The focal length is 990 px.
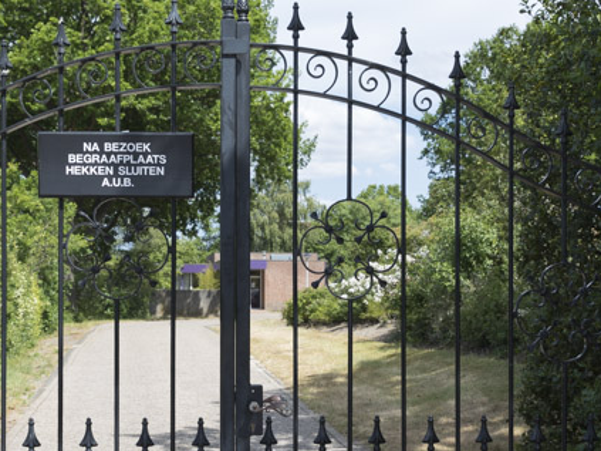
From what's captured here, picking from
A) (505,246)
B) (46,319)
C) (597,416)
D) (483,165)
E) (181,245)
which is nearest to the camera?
(597,416)

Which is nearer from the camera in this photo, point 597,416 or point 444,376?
point 597,416

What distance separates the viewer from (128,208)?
14.8 ft

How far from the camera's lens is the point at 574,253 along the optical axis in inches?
266

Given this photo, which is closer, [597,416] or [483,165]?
[597,416]

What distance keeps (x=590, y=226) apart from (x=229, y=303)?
9.63ft

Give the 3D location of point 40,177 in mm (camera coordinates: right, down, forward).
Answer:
(-1147, -214, 4298)

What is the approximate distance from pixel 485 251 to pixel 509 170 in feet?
55.5

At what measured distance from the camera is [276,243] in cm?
5104

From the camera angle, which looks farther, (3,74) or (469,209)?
(469,209)

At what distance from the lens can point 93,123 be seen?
26.8 m

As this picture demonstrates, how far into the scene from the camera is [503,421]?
40.2ft

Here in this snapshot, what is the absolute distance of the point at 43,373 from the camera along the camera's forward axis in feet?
55.7

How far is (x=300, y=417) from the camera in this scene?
43.8 ft

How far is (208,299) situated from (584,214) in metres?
33.7

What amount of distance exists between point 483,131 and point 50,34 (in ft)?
75.3

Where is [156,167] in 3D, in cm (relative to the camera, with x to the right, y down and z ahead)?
(-64, -26, 437)

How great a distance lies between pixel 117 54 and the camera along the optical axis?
4.33 metres

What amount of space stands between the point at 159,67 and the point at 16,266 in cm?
1537

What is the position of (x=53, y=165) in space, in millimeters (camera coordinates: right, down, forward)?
(-1090, -263, 4303)

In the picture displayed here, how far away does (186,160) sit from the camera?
439cm

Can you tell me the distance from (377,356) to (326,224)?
16.6 metres

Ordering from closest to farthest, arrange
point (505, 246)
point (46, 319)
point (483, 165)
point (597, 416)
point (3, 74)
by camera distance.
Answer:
1. point (3, 74)
2. point (597, 416)
3. point (483, 165)
4. point (505, 246)
5. point (46, 319)
